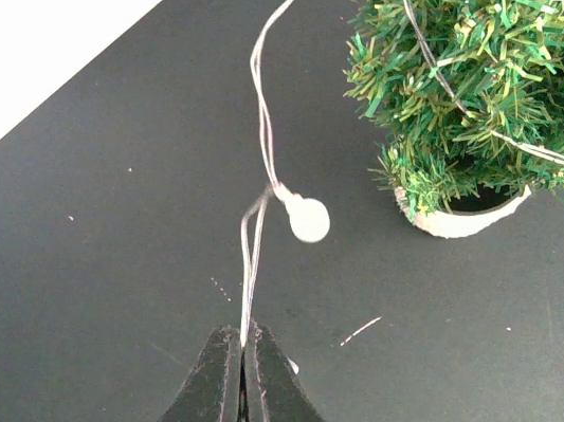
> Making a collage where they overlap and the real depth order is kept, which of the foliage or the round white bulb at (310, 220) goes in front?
the foliage
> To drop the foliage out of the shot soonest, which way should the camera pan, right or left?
left
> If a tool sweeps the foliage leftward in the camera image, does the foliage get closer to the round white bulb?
yes
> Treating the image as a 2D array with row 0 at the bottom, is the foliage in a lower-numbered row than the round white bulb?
no
